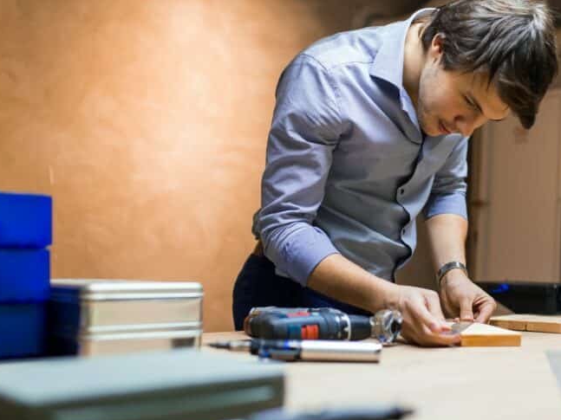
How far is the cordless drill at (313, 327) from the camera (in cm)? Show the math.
Edges: (243, 322), (401, 326)
Physical size across the view: about 22.0 cm
Apparent size = sqrt((401 - 243)^2 + (326 - 322)^2) = 158 px
Focal length: about 750 px
Distance from the camera = focal length * physical size / apparent size = 750 * 22.0 / 158 = 104.4 cm
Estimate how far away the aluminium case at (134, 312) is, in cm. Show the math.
Edges: (47, 317), (202, 317)
Physical size across the view: about 15.7 cm
Apparent size = 202 - 47 = 155 px
Distance from the camera = focal length * physical size / apparent size = 750 * 15.7 / 155 = 76.0 cm
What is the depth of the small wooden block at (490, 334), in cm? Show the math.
Edges: (459, 335), (521, 334)
Physical size across the view: about 9.2 cm
Apparent size = sqrt((521 - 459)^2 + (335 - 334)^2) = 62 px
Distance from the camera = focal length * physical size / apparent size = 750 * 9.2 / 62 = 111.3 cm
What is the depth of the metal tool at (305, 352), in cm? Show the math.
Edges: (207, 345), (383, 348)
Physical size across the view: about 20.4 cm
Apparent size = sqrt((383 - 207)^2 + (348 - 345)^2) = 176 px
Distance from the camera = focal length * physical size / apparent size = 750 * 20.4 / 176 = 86.9 cm
